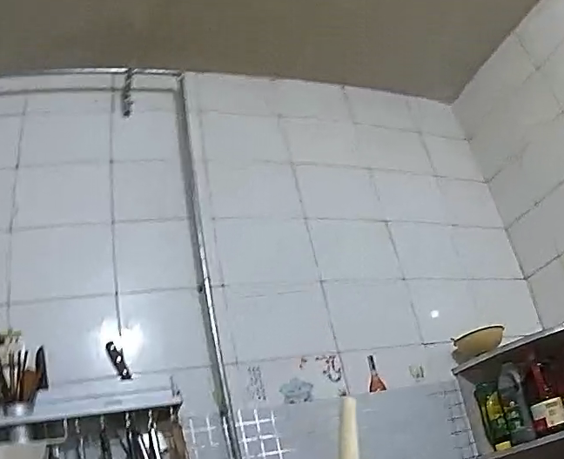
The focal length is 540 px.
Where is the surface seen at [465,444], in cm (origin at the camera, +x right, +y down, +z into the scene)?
(60.0, 68.9, 157.9)

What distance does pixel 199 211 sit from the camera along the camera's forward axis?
172.3 cm

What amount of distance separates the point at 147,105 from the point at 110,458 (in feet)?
4.173

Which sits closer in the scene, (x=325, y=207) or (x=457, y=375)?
(x=457, y=375)

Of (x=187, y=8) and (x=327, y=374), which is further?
(x=187, y=8)

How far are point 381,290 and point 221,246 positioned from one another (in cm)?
56.3

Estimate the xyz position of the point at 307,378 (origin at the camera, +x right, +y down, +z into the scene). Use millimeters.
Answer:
(74, 437, 1540)

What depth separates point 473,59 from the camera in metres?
2.333

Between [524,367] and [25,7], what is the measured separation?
208.5 cm

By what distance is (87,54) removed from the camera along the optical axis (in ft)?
6.126

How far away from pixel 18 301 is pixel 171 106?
3.038 feet

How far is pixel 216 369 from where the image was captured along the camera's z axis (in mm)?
1460

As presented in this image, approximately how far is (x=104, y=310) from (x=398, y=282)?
0.995 meters

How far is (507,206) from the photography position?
7.230 feet

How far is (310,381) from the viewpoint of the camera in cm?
153.5

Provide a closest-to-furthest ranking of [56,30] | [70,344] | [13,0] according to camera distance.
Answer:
[70,344] < [13,0] < [56,30]

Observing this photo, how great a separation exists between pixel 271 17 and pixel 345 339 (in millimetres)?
1222

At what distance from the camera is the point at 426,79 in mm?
2428

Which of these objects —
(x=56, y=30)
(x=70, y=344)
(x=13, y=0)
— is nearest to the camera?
(x=70, y=344)

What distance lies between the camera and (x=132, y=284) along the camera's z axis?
154.2cm

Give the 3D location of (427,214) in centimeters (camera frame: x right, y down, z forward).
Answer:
(57.3, -7.1, 209.3)

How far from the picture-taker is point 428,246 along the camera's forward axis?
1.994 meters
